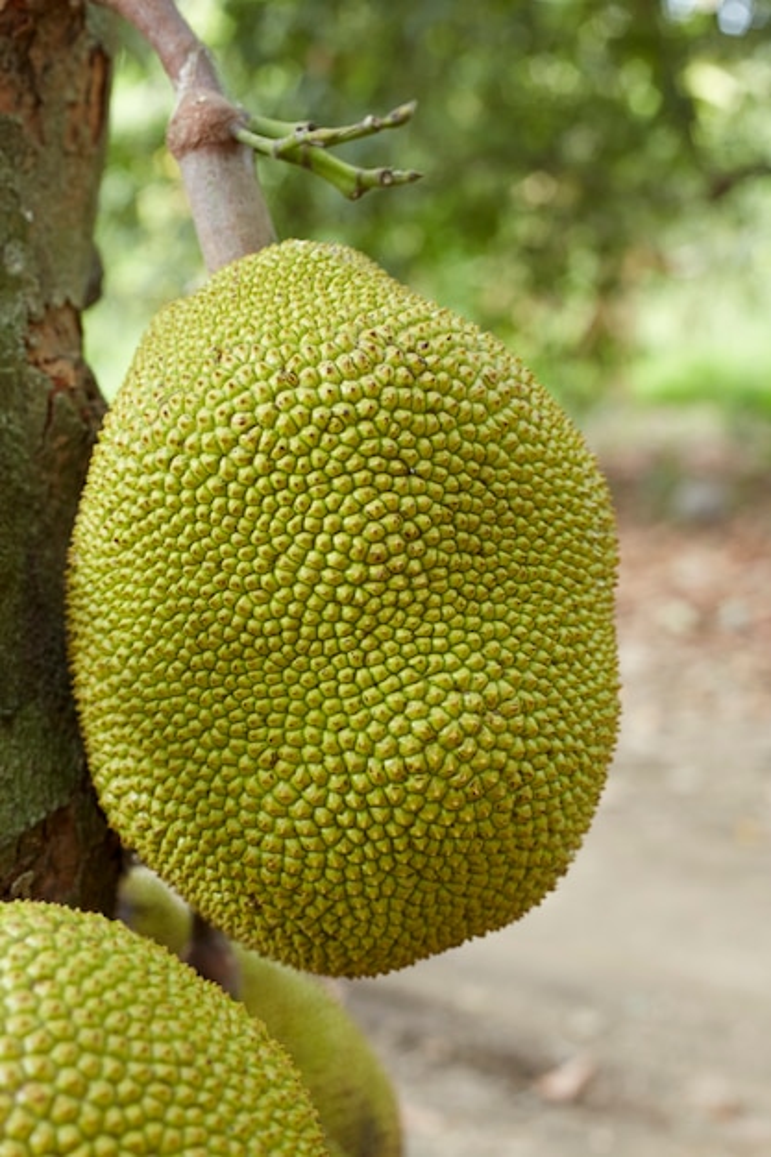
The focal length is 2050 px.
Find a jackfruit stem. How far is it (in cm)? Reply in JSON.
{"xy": [322, 139], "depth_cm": 100.2}
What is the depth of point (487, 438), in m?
0.952
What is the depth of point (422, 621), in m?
0.936
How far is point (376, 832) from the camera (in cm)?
91.8
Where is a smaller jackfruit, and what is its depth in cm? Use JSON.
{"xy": [341, 618], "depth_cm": 93.3}
